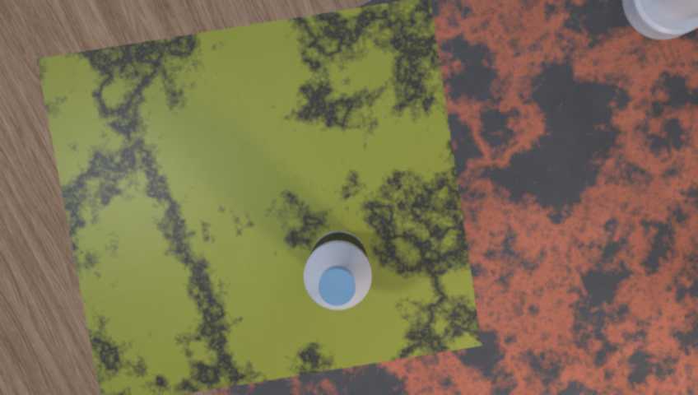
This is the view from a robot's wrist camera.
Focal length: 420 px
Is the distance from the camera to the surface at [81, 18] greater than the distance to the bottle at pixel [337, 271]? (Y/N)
Y

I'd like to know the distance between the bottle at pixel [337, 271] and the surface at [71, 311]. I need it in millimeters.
1359

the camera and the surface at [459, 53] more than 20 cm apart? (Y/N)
Y

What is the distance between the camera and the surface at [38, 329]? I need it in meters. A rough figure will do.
1.33

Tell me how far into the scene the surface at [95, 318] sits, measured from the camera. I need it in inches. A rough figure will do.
18

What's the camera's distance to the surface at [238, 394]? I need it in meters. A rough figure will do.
0.47

